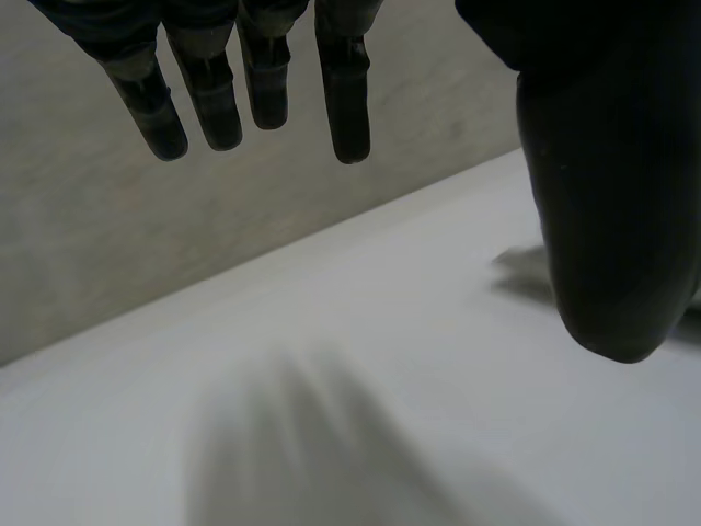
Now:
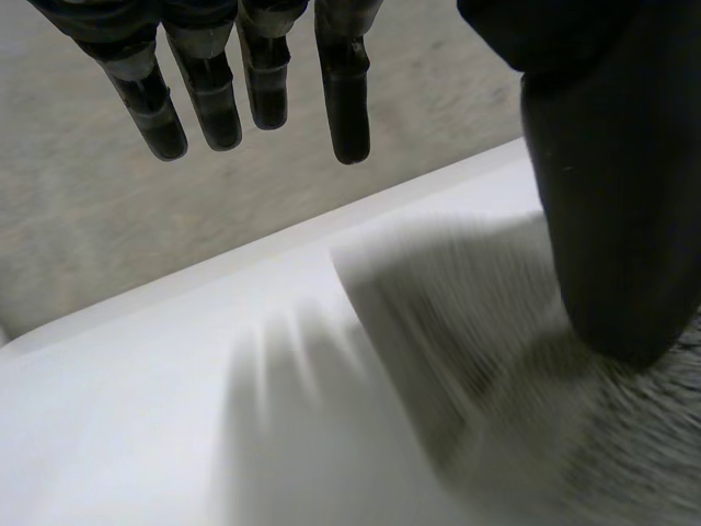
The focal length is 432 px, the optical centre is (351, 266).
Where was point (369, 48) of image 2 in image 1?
hidden
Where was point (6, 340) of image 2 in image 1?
out of view
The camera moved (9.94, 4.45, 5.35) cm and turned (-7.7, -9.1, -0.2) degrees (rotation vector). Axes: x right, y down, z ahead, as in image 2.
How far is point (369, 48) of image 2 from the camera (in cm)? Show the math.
Match in image 1: hidden, so can't triangulate
Estimated depth: about 58.7 cm
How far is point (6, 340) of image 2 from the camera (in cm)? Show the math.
Match in image 1: out of view, so can't triangulate
Estimated depth: about 55.9 cm
